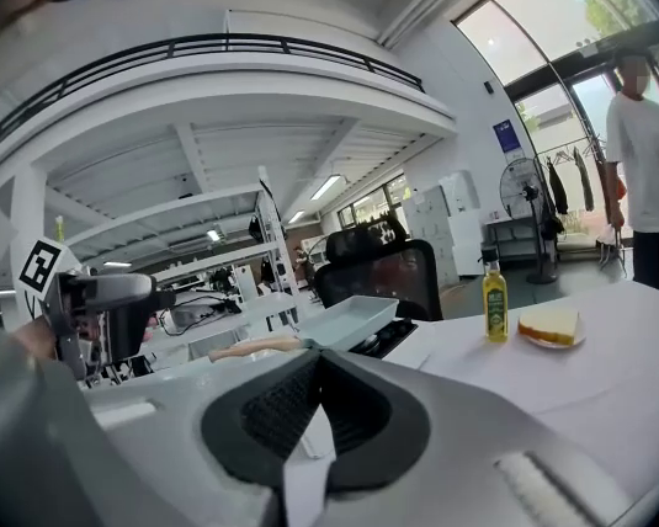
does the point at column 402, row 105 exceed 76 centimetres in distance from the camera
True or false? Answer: True
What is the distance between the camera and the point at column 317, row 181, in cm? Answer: 373.1 centimetres
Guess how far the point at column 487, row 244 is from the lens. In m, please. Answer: 2.404 metres
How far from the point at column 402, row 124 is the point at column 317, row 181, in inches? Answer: 82.1 inches
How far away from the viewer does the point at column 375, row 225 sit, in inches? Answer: 31.6 inches
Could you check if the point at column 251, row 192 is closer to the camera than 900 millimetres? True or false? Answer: False
